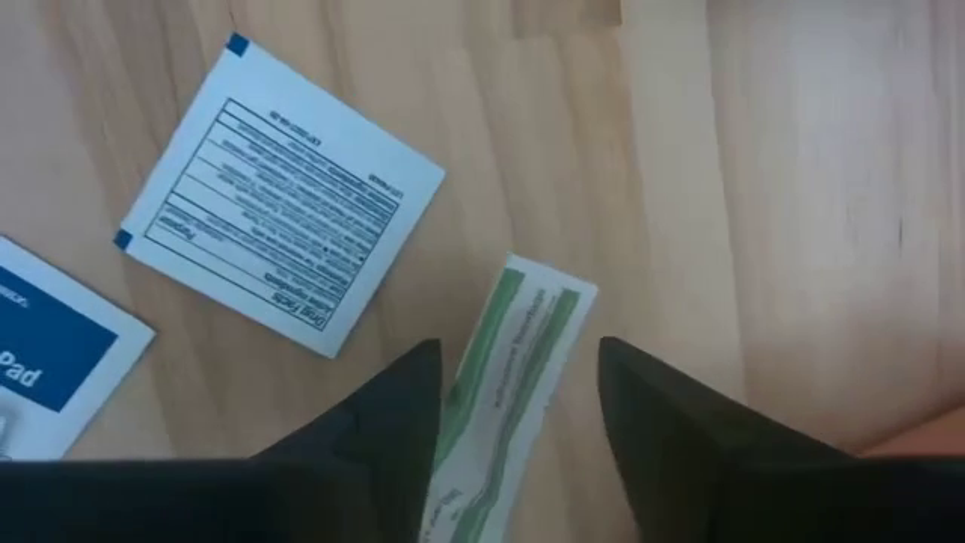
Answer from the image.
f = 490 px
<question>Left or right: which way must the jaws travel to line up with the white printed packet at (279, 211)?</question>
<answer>I'm going with left.</answer>
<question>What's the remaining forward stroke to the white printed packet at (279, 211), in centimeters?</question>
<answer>0.5 cm or so.</answer>
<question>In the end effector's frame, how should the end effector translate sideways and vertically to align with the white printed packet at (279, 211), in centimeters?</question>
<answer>Move 5.2 cm left and 3.2 cm up.</answer>
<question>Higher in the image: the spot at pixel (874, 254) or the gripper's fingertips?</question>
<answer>The spot at pixel (874, 254) is higher in the image.</answer>
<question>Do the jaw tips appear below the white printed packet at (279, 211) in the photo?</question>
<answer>Yes.</answer>
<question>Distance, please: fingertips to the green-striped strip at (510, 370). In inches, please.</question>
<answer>0.2 in in a straight line.</answer>
